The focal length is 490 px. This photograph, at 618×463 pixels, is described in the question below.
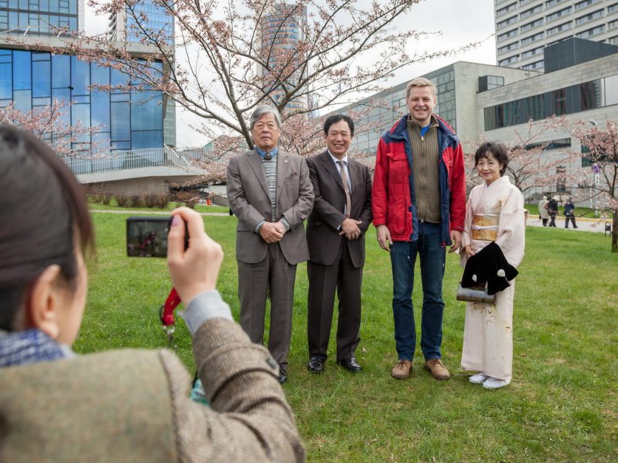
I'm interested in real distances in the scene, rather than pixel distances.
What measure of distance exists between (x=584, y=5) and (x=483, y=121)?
31213 millimetres

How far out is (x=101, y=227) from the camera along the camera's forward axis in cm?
1305

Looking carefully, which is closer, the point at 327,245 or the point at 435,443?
the point at 435,443

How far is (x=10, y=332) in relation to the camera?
0.68m

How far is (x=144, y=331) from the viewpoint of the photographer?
5.18 meters

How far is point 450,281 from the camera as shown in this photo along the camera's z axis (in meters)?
8.98

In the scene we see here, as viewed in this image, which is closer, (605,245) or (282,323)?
(282,323)

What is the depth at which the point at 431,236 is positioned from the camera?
4351 millimetres

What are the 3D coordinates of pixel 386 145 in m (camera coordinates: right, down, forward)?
(0.71, -0.79, 4.47)

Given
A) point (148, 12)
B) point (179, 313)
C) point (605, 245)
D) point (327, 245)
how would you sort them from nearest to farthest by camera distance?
point (179, 313) → point (327, 245) → point (148, 12) → point (605, 245)

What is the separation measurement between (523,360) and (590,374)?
0.58 m

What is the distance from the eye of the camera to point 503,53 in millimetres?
78820

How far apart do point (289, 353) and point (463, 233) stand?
79.4 inches

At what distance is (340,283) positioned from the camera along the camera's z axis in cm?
460

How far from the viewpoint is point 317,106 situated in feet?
24.4

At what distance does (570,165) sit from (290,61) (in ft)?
130

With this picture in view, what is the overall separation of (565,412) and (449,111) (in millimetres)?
49270

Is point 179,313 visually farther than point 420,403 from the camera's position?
No

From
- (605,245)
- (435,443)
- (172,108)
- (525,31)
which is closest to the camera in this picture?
(435,443)

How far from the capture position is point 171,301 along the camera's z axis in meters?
1.27

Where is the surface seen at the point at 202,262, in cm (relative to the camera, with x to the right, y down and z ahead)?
(-22, 6, 102)

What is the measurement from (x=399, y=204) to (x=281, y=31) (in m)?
4.20

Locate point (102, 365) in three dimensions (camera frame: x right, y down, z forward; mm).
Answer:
(-282, 183, 662)
